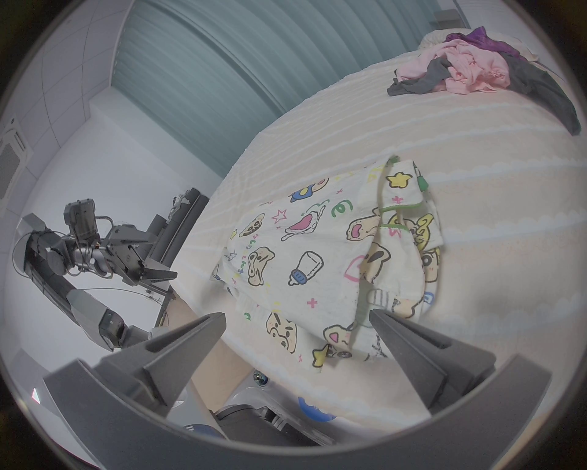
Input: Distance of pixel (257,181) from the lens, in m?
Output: 0.50 m
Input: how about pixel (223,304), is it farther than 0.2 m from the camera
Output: Yes
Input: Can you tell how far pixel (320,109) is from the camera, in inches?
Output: 22 in
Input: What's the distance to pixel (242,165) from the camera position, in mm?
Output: 858 mm
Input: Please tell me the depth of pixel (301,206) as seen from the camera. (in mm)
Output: 201 mm
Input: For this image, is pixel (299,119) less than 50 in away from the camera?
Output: Yes
